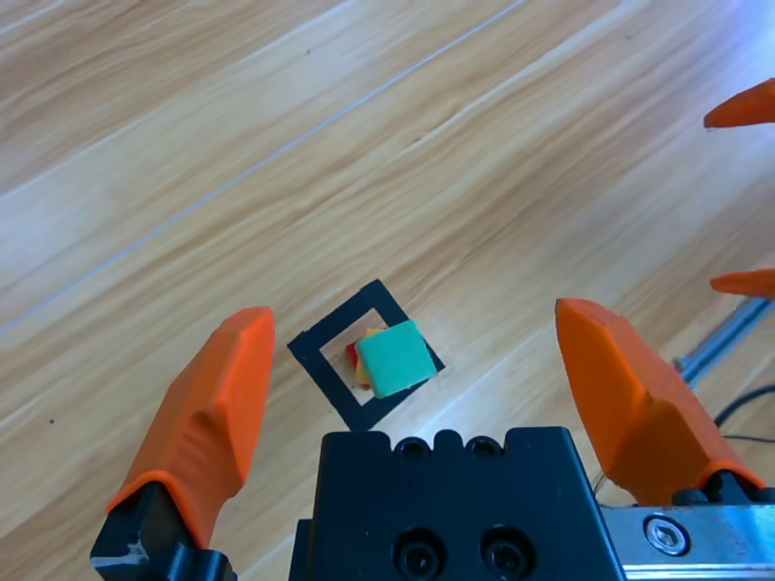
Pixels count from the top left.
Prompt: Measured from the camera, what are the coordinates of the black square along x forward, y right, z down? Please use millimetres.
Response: 417, -24, 108

